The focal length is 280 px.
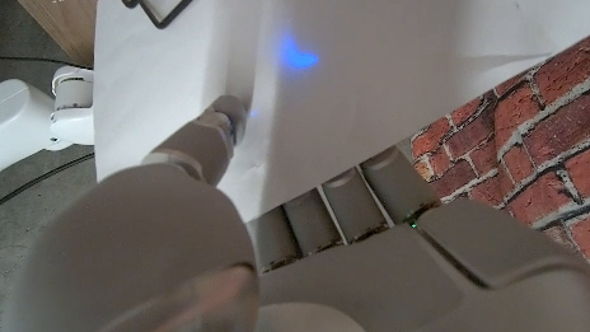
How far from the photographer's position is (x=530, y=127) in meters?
0.460

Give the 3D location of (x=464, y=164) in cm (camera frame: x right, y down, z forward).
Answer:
(44.1, -0.2, 71.1)

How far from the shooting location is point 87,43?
0.421 meters

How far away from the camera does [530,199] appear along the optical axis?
49.5 centimetres

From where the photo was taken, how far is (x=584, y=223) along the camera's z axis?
1.278 ft

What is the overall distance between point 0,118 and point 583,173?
29.23 inches

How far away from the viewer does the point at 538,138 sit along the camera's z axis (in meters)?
0.449

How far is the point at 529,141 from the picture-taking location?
46.3cm

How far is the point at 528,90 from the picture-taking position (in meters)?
0.466

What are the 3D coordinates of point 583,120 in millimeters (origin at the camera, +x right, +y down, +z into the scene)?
(414, -60, 388)

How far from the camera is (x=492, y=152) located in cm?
61.5

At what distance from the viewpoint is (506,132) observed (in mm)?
516

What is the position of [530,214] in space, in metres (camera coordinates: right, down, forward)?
(0.445, 0.084, 0.507)
